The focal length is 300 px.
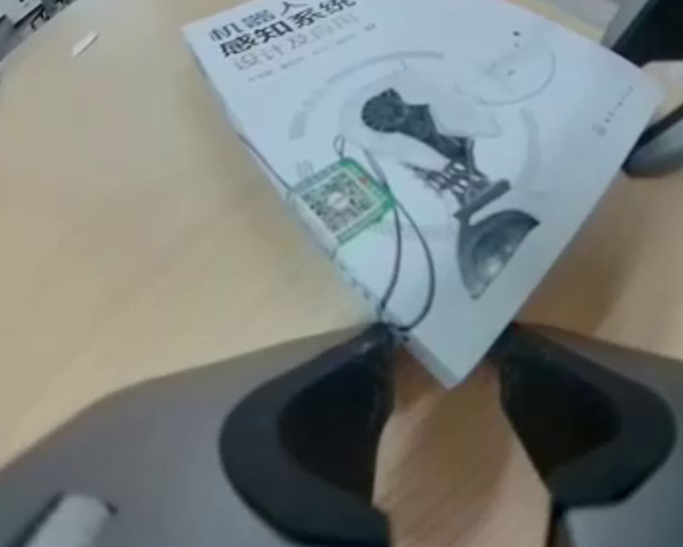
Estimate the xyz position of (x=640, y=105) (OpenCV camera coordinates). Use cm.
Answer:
(13.3, -6.9, 7.5)

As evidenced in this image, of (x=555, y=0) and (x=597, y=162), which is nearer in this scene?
(x=597, y=162)

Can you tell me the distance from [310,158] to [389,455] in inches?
4.19

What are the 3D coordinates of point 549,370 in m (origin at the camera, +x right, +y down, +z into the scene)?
(0.051, 0.028, 0.066)

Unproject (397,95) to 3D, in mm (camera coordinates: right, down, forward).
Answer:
(21, -74, 109)

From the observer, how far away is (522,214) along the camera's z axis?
8.5 cm

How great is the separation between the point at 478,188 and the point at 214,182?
119 millimetres

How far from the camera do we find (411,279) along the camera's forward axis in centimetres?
9.0

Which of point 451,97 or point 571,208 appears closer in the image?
point 571,208

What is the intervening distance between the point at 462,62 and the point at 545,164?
0.221ft

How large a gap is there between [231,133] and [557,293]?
16.8 centimetres

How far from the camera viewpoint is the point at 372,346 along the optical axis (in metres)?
0.091

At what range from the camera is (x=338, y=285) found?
0.116 metres

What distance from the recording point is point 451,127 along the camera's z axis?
100 mm

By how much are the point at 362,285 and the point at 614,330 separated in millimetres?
100

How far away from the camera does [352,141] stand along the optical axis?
10.8 centimetres

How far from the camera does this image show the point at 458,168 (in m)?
0.094

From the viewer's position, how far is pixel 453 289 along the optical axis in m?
0.086

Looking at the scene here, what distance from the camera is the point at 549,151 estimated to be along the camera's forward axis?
0.086 metres

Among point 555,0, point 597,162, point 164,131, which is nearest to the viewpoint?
point 597,162

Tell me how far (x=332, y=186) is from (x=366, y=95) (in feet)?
0.153

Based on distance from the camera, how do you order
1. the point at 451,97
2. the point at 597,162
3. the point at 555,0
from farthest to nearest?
1. the point at 555,0
2. the point at 451,97
3. the point at 597,162

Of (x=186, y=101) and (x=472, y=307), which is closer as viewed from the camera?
(x=472, y=307)
